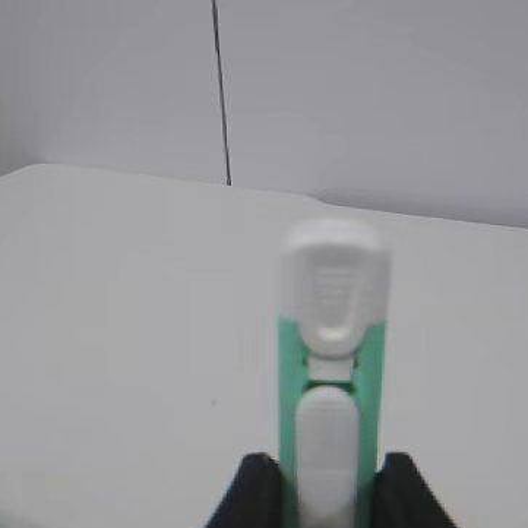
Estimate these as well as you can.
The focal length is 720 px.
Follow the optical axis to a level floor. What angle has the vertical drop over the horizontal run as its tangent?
About 24°.
